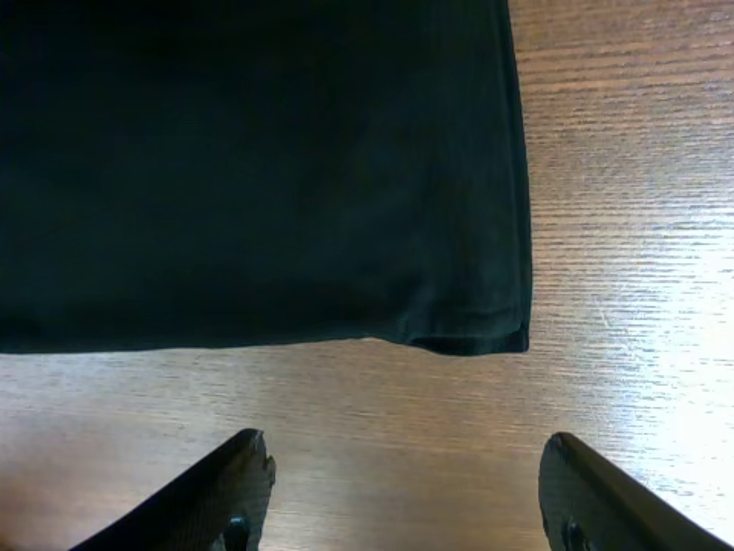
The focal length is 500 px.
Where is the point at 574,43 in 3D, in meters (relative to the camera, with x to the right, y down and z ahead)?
(0.060, -0.067, 0.139)

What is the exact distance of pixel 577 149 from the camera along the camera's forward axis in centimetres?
15.1

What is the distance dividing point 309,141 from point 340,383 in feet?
0.346

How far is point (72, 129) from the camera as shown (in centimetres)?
19.7

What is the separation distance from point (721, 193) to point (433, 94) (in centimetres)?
9.5

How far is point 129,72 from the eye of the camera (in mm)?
180

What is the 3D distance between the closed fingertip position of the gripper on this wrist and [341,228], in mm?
105

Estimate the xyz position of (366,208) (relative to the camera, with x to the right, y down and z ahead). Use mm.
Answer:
(0, -24, 178)

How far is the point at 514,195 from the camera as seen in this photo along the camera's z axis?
0.530ft

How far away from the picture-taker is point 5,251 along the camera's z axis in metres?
0.236

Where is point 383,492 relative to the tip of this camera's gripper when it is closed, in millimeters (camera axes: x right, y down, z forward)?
(1, 73, 151)

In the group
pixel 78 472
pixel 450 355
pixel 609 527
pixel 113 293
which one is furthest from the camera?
pixel 78 472

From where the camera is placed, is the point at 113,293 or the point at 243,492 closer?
the point at 243,492

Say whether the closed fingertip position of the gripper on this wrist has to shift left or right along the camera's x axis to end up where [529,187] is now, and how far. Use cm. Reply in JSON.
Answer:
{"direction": "right", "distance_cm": 4.7}

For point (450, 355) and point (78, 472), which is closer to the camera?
point (450, 355)

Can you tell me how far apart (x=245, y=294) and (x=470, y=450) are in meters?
0.119

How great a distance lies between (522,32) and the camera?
14.1cm

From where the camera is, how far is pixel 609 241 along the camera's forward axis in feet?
0.528

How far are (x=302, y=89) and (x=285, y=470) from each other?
187mm

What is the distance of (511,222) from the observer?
0.544ft

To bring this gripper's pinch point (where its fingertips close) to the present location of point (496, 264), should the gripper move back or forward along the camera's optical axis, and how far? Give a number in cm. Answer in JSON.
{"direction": "forward", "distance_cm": 7.8}

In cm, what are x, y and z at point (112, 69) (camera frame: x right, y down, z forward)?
(-9.0, -7.3, 18.1)

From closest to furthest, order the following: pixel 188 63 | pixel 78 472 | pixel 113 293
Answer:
pixel 188 63
pixel 113 293
pixel 78 472

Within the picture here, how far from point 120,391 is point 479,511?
190 millimetres

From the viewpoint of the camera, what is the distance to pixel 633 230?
6.18 inches

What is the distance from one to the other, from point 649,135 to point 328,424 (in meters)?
0.178

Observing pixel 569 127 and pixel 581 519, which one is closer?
pixel 581 519
